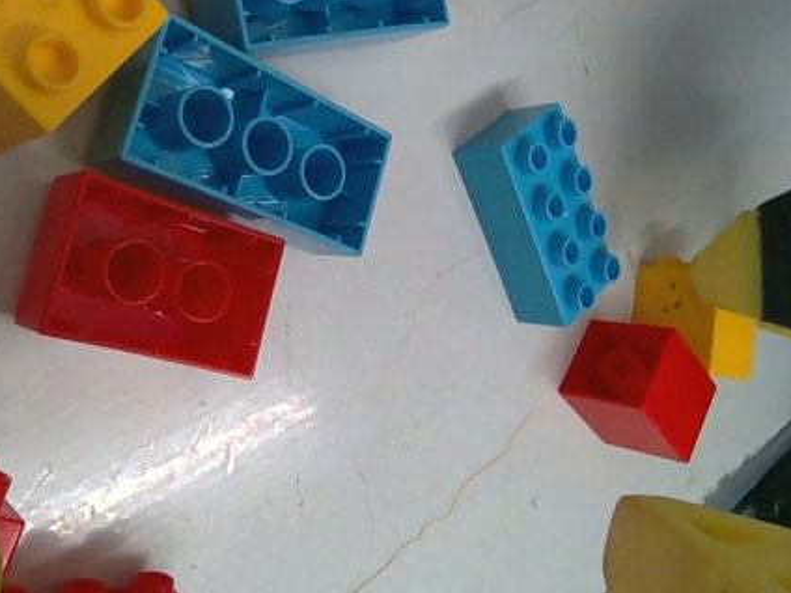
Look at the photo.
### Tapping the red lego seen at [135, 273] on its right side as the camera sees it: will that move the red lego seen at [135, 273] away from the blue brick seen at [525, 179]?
yes

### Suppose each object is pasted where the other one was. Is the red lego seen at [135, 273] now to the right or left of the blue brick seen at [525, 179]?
right

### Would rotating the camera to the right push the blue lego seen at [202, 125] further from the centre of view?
yes

